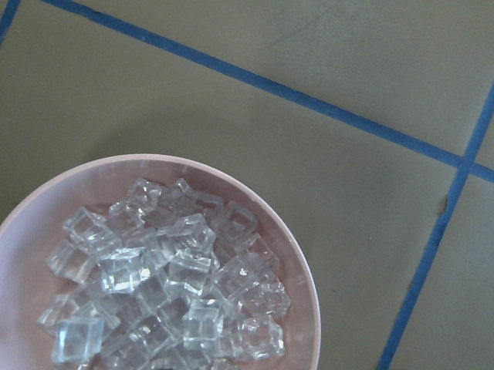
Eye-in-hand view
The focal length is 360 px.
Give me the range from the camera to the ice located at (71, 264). 25.5 centimetres.
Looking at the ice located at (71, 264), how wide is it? 2.9 centimetres.
